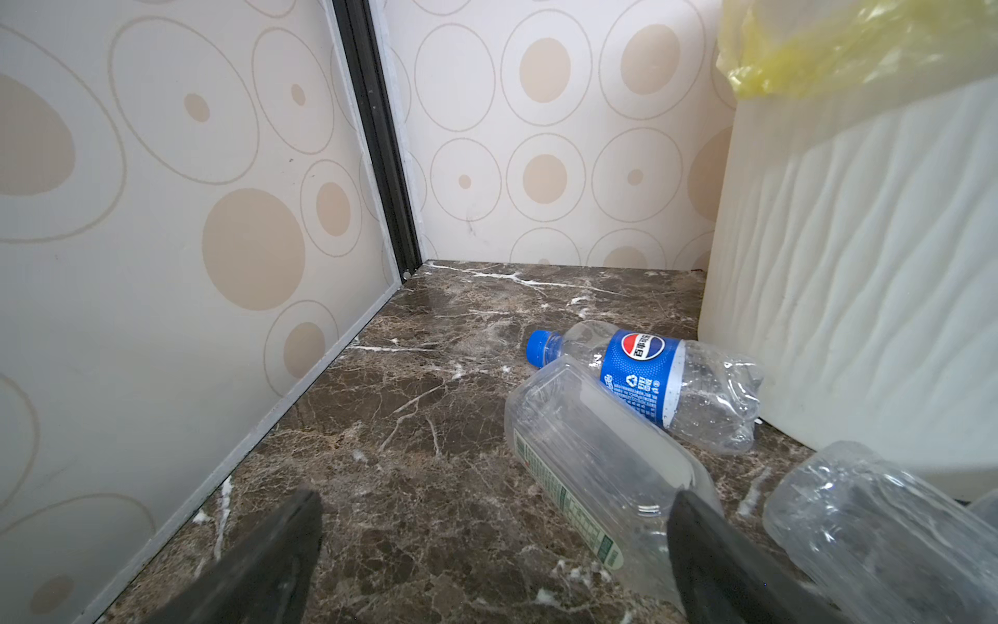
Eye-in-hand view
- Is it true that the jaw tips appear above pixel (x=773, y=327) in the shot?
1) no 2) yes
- 1)
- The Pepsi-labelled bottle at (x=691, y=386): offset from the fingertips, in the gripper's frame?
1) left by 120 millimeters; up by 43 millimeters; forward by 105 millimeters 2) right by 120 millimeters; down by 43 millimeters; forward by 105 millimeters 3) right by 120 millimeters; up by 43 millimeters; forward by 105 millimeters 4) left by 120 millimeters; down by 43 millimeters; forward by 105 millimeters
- 2)
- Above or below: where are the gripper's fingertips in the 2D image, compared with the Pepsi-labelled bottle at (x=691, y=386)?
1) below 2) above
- 1)
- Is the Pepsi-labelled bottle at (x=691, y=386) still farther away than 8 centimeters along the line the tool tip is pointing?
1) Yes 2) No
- 1)
